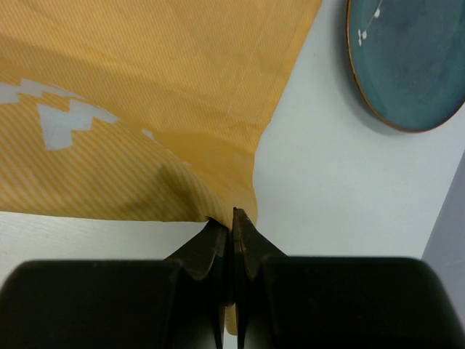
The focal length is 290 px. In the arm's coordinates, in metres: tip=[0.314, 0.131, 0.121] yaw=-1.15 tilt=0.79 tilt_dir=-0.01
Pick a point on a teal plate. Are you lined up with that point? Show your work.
Teal plate: at (407, 59)
Going straight down, the gripper lands at: (182, 178)
Gap right in the image ≈ 0.260 m
Gap up in the image ≈ 0.119 m
Image right, in the arm's axes = (cos(yaw), sin(yaw)) = (cos(-1.15), sin(-1.15)) = (0.408, -0.913)
Image up, in the arm's axes = (-sin(yaw), cos(yaw)) = (0.913, 0.408)
Move = gap right × image right + gap up × image up = 0.260 × (0.408, -0.913) + 0.119 × (0.913, 0.408) = (0.215, -0.189) m
Goal = tip + move = (0.314, 0.131) + (0.215, -0.189) = (0.529, -0.058) m
Length of the move = √(0.215² + (-0.189)²) = 0.286 m
Lined up (within 0.02 m)? 0.286 ≥ 0.02, so no
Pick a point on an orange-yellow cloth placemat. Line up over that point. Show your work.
Orange-yellow cloth placemat: at (146, 95)
Going straight down, the gripper lands at: (182, 178)
Gap right in the image ≈ -0.032 m
Gap up in the image ≈ 0.067 m
Image right, in the arm's axes = (cos(yaw), sin(yaw)) = (cos(-1.15), sin(-1.15)) = (0.408, -0.913)
Image up, in the arm's axes = (-sin(yaw), cos(yaw)) = (0.913, 0.408)
Move = gap right × image right + gap up × image up = -0.032 × (0.408, -0.913) + 0.067 × (0.913, 0.408) = (0.048, 0.057) m
Goal = tip + move = (0.314, 0.131) + (0.048, 0.057) = (0.362, 0.188) m
Length of the move = √(0.048² + 0.057²) = 0.075 m
Lined up already (within 0.02 m)? 0.075 ≥ 0.02, so no
